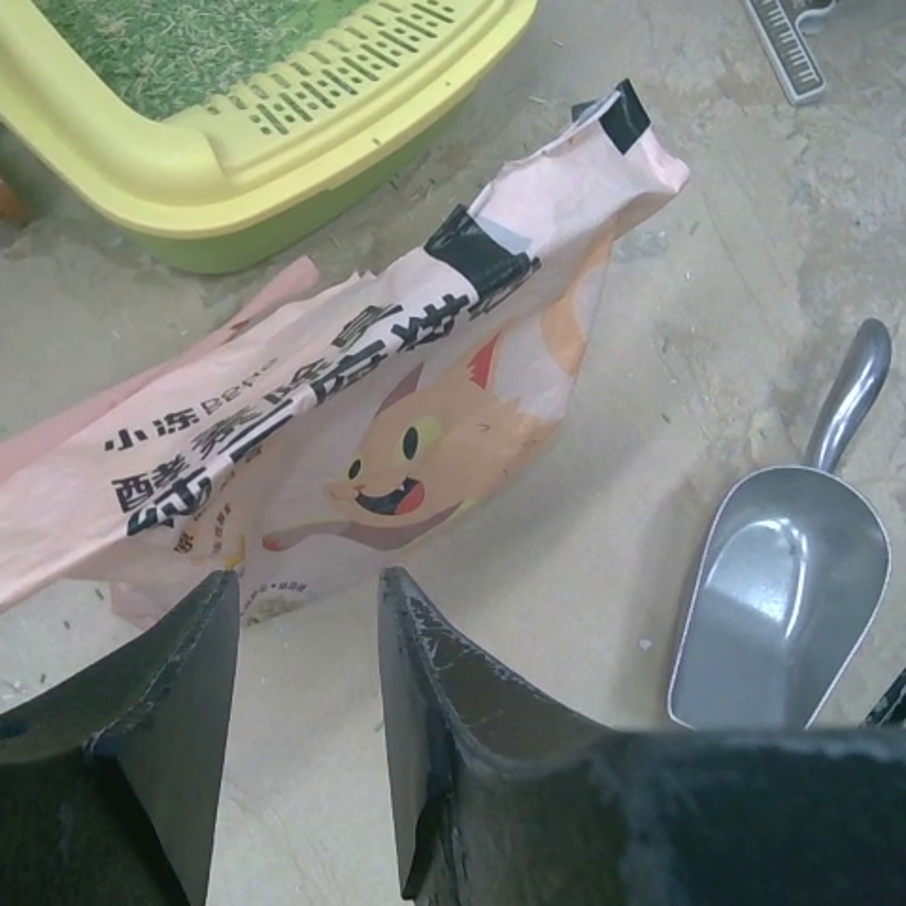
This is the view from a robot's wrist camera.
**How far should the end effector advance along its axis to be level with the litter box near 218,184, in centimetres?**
22.8 cm

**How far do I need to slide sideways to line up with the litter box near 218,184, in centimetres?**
left by 4.8 cm

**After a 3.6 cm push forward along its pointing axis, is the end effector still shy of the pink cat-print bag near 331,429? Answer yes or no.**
yes

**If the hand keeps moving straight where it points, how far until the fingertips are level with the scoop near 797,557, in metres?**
0.129 m

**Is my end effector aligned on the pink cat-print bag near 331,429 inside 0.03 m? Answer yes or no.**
no

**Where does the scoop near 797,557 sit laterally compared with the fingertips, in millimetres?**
right by 237 mm

